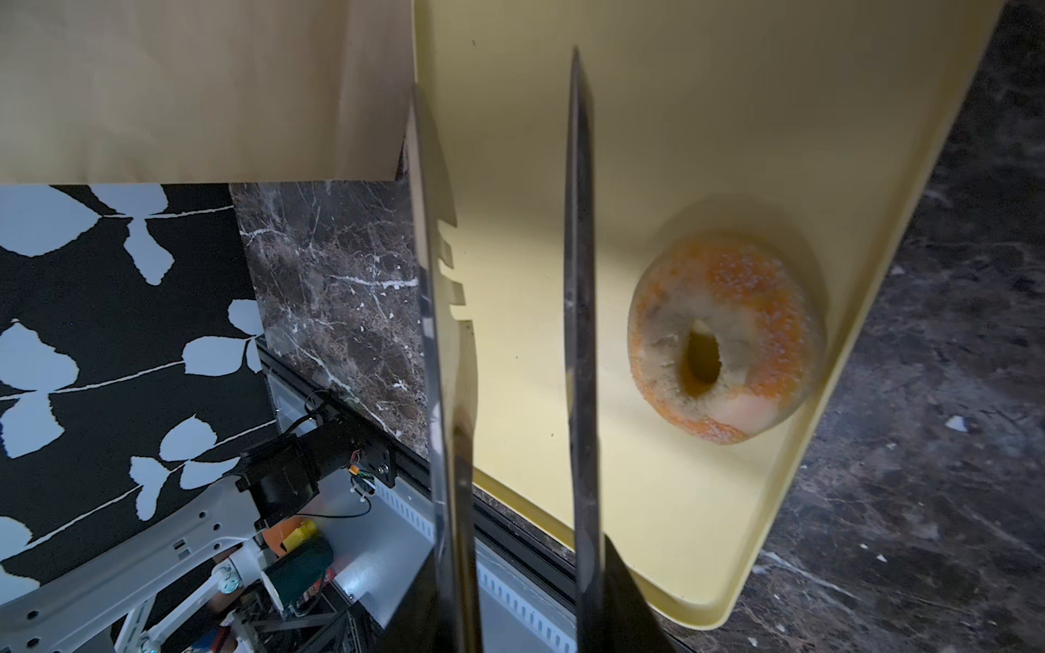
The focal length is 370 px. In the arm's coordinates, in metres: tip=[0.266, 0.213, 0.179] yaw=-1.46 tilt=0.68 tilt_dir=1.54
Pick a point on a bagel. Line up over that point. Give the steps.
Bagel: pixel (727, 339)
Going straight down, the gripper lands at: (677, 365)
Gap right in the image: about 0.020 m
Gap up in the image: about 0.020 m
Image right, in the arm's axes = (cos(yaw), sin(yaw)) = (cos(-1.46), sin(-1.46)) = (0.111, -0.994)
Image up, in the arm's axes = (-sin(yaw), cos(yaw)) = (0.994, 0.111)
Move = gap right * image right + gap up * image up = 0.020 * (0.111, -0.994) + 0.020 * (0.994, 0.111) = (0.022, -0.018) m
Goal = tip + move = (0.266, 0.213) + (0.022, -0.018) = (0.288, 0.195) m
Length of the move = sqrt(0.022^2 + (-0.018)^2) = 0.028 m
Lined up before moving (within 0.02 m)? 0.028 >= 0.02, so no
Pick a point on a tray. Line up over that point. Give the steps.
Tray: pixel (649, 142)
Going straight down, the gripper lands at: (677, 365)
Gap right in the image: about -0.038 m
Gap up in the image: about 0.101 m
Image right, in the arm's axes = (cos(yaw), sin(yaw)) = (cos(-1.46), sin(-1.46)) = (0.111, -0.994)
Image up, in the arm's axes = (-sin(yaw), cos(yaw)) = (0.994, 0.111)
Move = gap right * image right + gap up * image up = -0.038 * (0.111, -0.994) + 0.101 * (0.994, 0.111) = (0.096, 0.049) m
Goal = tip + move = (0.266, 0.213) + (0.096, 0.049) = (0.362, 0.262) m
Length of the move = sqrt(0.096^2 + 0.049^2) = 0.108 m
Lined up before moving (within 0.02 m)? 0.108 >= 0.02, so no
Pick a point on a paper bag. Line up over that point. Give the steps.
Paper bag: pixel (198, 85)
Going straight down, the gripper lands at: (677, 365)
Gap right in the image: about -0.233 m
Gap up in the image: about 0.125 m
Image right, in the arm's axes = (cos(yaw), sin(yaw)) = (cos(-1.46), sin(-1.46)) = (0.111, -0.994)
Image up, in the arm's axes = (-sin(yaw), cos(yaw)) = (0.994, 0.111)
Move = gap right * image right + gap up * image up = -0.233 * (0.111, -0.994) + 0.125 * (0.994, 0.111) = (0.098, 0.245) m
Goal = tip + move = (0.266, 0.213) + (0.098, 0.245) = (0.364, 0.458) m
Length of the move = sqrt(0.098^2 + 0.245^2) = 0.264 m
Lined up before moving (within 0.02 m)? 0.264 >= 0.02, so no
